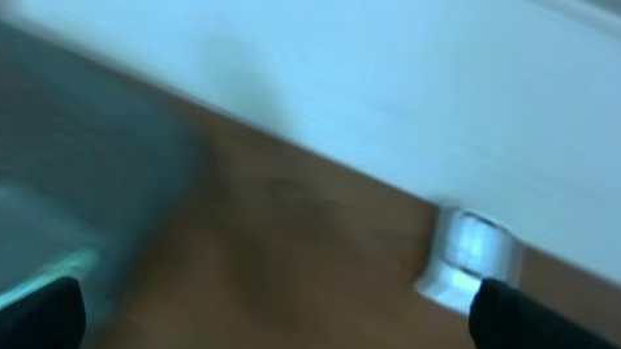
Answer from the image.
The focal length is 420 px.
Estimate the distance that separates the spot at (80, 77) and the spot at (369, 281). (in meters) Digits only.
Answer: 0.452
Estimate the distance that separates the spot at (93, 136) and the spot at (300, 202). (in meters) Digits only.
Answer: 0.338
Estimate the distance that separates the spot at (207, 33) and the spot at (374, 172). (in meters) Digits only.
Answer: 0.344
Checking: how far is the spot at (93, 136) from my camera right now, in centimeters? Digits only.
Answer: 37.6
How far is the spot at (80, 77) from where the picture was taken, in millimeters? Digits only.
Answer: 333
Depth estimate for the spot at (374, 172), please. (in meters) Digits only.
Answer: 0.712
